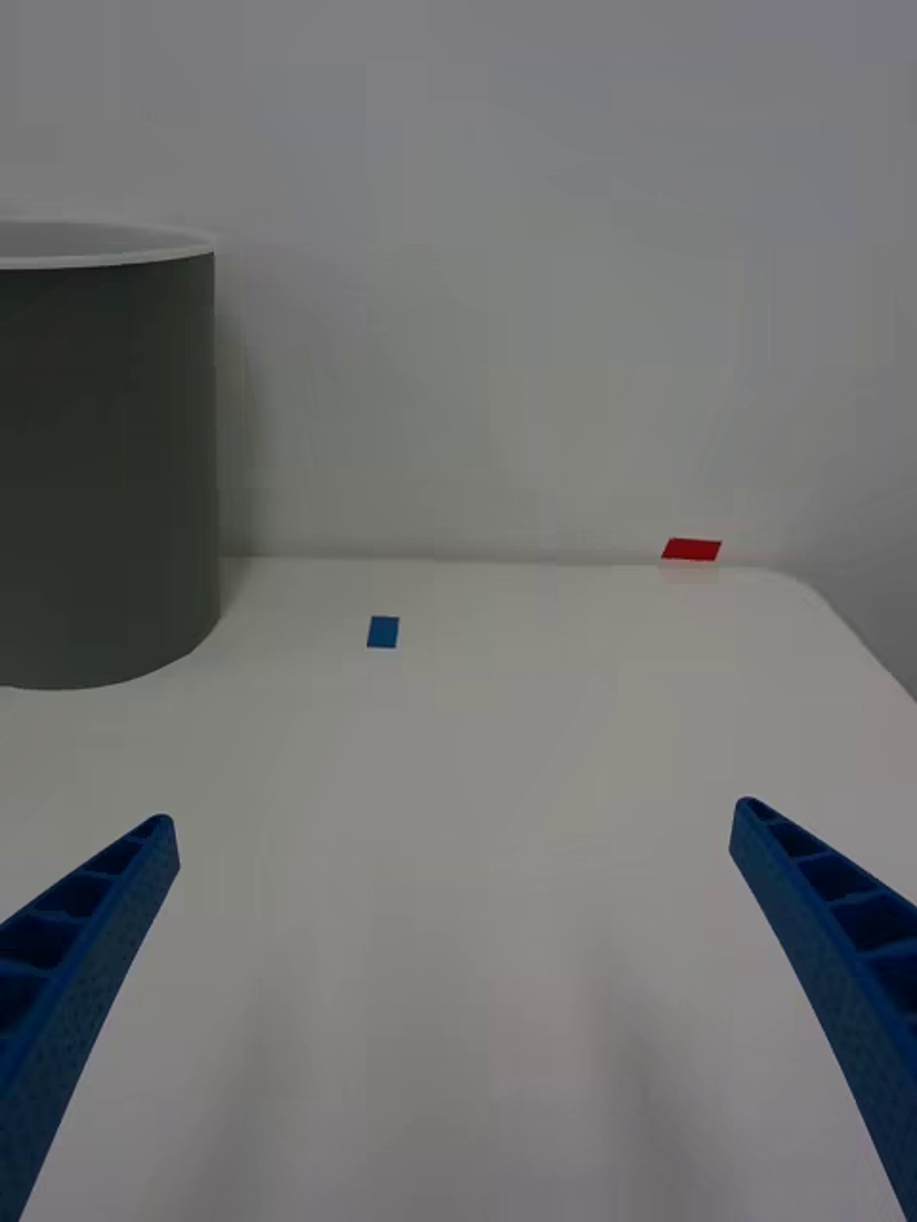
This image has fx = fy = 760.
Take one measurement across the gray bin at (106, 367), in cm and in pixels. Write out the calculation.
True size ≈ 27.6 cm
Opposite edges: (109, 226), (109, 682)
Apparent size = 682 - 226 = 456 px
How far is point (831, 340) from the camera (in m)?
0.512
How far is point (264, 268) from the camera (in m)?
0.474
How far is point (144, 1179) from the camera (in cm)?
23.0
